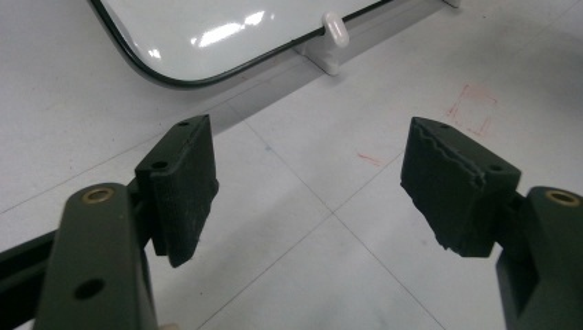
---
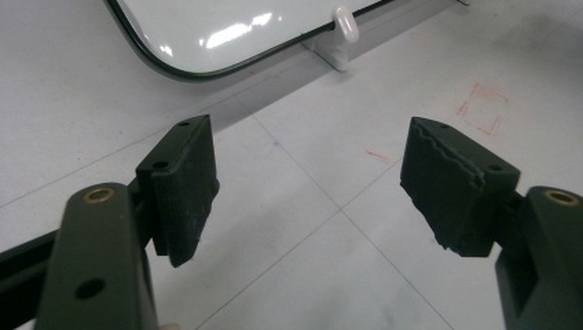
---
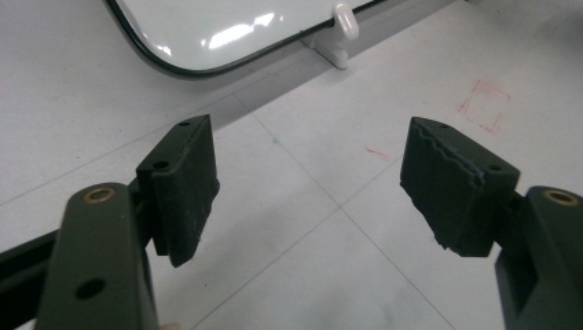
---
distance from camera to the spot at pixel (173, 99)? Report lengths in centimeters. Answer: 17.4 cm
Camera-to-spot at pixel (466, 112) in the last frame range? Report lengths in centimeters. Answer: 19.9 cm
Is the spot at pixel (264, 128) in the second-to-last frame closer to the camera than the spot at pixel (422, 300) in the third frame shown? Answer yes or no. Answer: No
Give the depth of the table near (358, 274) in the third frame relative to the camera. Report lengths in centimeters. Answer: 13.4 cm
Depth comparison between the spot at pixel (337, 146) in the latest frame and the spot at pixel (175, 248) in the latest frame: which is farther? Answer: The spot at pixel (337, 146) in the latest frame
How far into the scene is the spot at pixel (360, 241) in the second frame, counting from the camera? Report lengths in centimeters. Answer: 14.4 cm
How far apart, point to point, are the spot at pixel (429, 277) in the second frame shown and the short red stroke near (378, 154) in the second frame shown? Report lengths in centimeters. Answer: 6.9 cm
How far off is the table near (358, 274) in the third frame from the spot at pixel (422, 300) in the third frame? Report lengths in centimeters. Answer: 3.0 cm
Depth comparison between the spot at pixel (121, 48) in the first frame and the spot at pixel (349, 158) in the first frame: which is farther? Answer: The spot at pixel (349, 158) in the first frame
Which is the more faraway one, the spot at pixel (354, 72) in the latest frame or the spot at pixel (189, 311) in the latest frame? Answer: The spot at pixel (354, 72) in the latest frame
